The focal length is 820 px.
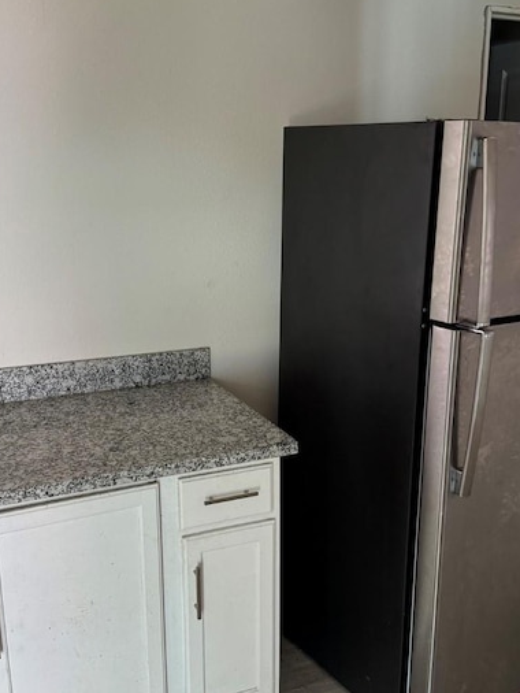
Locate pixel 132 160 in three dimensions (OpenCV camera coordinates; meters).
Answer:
(-0.36, -0.52, 2.31)

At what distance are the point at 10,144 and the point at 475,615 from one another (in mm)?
1746

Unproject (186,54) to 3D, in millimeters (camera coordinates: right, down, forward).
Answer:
(-206, -822, 2328)

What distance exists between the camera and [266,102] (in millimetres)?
2461

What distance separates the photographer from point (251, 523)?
6.71ft

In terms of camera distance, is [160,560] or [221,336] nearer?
[160,560]

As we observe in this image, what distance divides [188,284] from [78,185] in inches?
17.0

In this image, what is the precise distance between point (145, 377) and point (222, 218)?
1.74 feet

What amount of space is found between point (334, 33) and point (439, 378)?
1.18m

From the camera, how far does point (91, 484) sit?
1801 millimetres

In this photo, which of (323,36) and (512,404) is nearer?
(512,404)

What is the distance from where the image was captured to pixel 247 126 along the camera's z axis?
8.04ft

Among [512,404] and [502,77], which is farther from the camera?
[502,77]

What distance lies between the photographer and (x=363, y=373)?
2197 millimetres

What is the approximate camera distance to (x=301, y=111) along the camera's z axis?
251 centimetres

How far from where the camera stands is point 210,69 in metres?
2.37

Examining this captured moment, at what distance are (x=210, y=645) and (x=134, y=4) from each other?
1.70 m

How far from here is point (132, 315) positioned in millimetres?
2408

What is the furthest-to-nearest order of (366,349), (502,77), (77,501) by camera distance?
1. (502,77)
2. (366,349)
3. (77,501)

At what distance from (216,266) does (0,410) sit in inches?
29.8

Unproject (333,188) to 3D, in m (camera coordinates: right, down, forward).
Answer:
(0.20, -0.43, 2.25)

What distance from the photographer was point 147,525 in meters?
1.91

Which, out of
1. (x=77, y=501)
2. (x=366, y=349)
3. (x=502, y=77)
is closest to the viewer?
(x=77, y=501)
